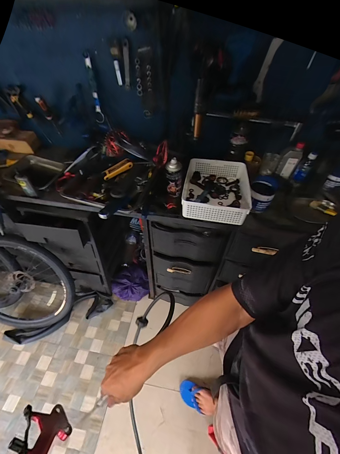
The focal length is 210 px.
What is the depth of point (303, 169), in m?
0.887
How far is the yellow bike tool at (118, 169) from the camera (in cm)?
84.9
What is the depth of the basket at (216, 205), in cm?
85.6
